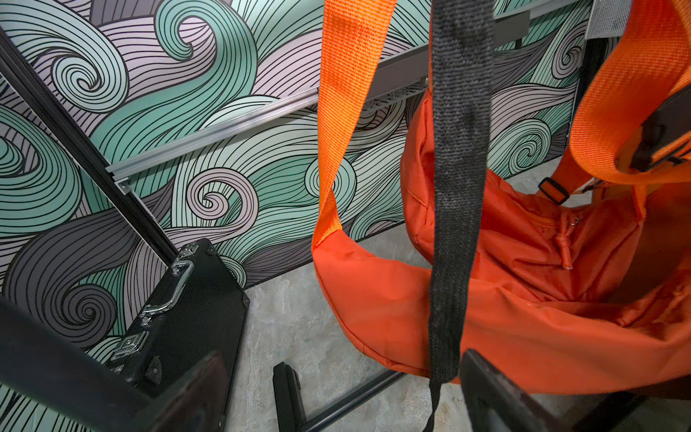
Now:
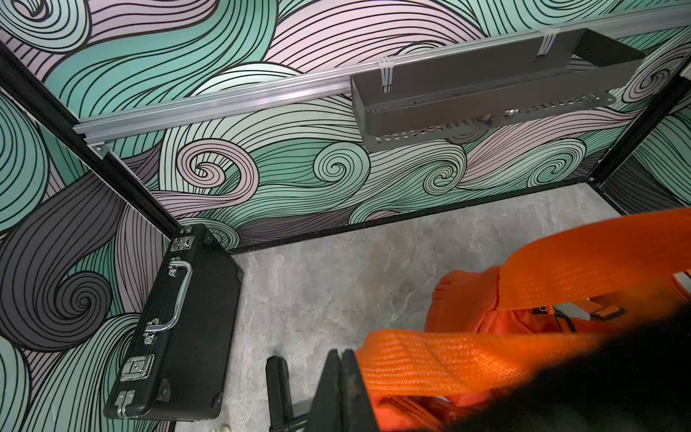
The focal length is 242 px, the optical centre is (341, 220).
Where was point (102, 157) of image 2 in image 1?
[124, 193]
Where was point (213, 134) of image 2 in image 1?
[216, 163]
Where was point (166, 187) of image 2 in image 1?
[177, 223]
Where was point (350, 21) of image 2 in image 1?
[314, 52]
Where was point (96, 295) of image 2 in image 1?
[102, 309]
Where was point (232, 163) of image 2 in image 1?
[234, 190]
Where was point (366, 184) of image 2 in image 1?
[357, 195]
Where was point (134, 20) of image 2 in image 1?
[158, 80]
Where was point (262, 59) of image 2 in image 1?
[250, 93]
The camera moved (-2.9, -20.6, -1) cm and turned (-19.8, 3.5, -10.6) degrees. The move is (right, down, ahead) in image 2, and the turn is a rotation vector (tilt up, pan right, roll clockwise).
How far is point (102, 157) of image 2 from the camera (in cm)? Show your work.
In image 1: (124, 193)
Lens distortion: small
Corrected for the turn = (124, 193) rotated by (19.8, -3.5, 10.6) degrees = (80, 44)
Disparity in y = 44 - 157 = -113 px
Pixels from centre = 44 - 220 = -176 px
Depth = (focal length * move down - pixels from centre * move ahead) / disparity = (242 * (-20.6) - (-176) * (-1)) / (-113) = (-4985.2 - 176) / (-113) = -5161.2 / (-113) = 45.7 cm
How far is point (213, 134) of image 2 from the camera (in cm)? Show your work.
In image 1: (216, 163)
Lens distortion: small
Corrected for the turn = (216, 163) rotated by (19.8, -3.5, 10.6) degrees = (195, 28)
Disparity in y = 28 - 134 = -106 px
Pixels from centre = 28 - 220 = -192 px
Depth = (focal length * move down - pixels from centre * move ahead) / disparity = (242 * (-20.6) - (-192) * (-1)) / (-106) = (-4985.2 - 192) / (-106) = -5177.2 / (-106) = 48.8 cm
